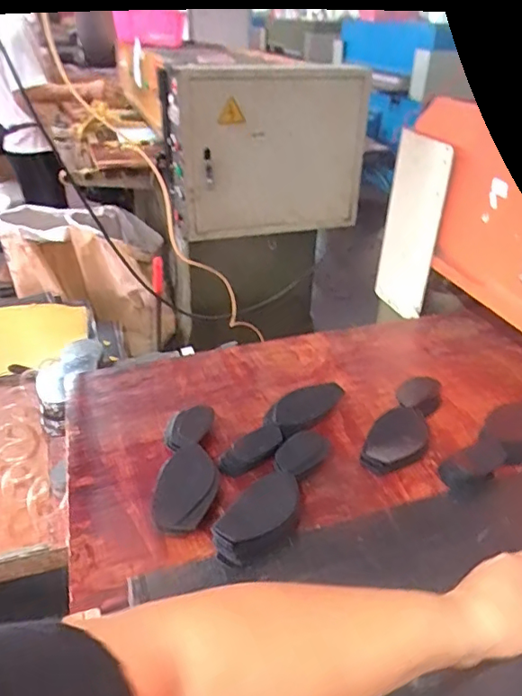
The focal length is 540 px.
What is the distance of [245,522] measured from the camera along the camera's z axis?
56.6 cm

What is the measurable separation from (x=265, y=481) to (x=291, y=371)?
268 mm

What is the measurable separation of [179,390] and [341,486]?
29.2 cm

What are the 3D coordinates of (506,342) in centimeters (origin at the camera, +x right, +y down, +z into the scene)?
(41.7, -1.0, 92.4)

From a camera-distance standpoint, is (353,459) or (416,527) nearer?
(416,527)

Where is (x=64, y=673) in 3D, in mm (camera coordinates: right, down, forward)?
(-80, 134, 223)

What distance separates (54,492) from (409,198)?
82.4cm

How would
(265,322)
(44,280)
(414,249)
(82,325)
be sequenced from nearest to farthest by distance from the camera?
(414,249), (265,322), (82,325), (44,280)

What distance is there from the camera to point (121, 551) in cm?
57.2

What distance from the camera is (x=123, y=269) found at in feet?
7.770

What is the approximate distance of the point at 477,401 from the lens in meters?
0.790

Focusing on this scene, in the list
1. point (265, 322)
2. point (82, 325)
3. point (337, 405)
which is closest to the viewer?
point (337, 405)

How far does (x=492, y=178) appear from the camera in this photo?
83.5cm

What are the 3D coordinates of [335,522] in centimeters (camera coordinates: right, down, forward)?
(8.2, 19.4, 60.2)

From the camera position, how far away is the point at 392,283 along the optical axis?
110.8 centimetres

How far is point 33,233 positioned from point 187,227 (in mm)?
940

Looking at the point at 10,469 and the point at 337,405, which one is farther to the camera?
the point at 10,469

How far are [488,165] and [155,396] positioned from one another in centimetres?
61.9

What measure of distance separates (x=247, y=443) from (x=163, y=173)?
1.437 metres

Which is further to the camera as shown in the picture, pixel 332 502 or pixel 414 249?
pixel 414 249

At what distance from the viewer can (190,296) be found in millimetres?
2106

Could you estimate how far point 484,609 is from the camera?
35.6 centimetres

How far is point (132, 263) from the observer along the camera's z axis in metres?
2.307
